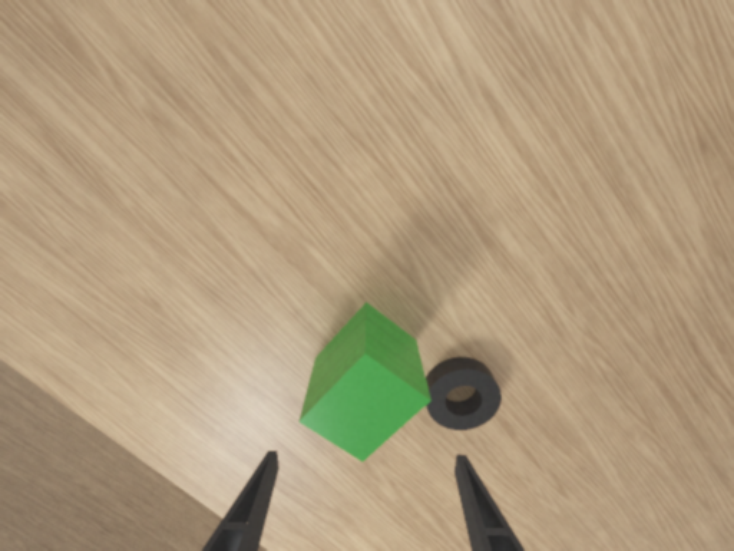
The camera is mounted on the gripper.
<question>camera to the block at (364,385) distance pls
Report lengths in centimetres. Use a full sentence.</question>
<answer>Seen from the camera, the block at (364,385) lies at a depth of 23.0 centimeters.</answer>
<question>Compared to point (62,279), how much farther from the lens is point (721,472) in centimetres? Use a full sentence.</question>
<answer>The depth of point (721,472) exceeds that of point (62,279) by 6.8 centimeters.</answer>
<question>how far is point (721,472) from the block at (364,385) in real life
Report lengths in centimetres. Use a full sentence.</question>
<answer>The actual distance between the block at (364,385) and point (721,472) is close to 40.3 centimeters.</answer>
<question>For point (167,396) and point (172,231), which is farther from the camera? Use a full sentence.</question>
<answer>As for point (167,396) and point (172,231), the farther away is point (167,396).</answer>
